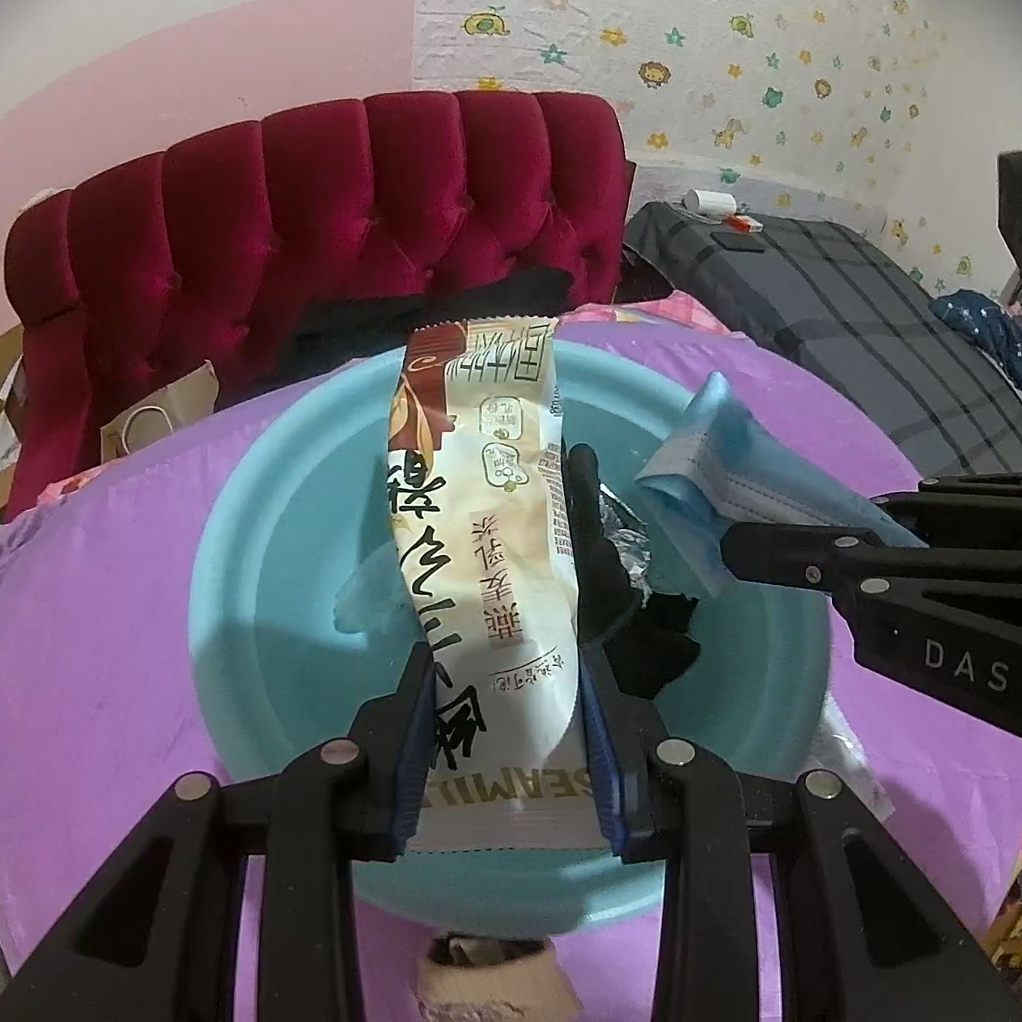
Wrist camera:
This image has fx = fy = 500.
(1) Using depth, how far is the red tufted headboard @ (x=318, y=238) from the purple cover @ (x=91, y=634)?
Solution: 74.0 cm
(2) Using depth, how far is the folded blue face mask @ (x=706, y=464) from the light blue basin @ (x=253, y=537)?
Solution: 18.3 cm
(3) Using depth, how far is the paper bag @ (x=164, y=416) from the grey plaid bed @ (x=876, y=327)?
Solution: 159.9 cm
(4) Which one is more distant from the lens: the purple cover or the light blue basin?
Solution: The purple cover
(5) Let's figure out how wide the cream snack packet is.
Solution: 4.0 cm
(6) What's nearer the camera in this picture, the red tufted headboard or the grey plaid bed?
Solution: The red tufted headboard
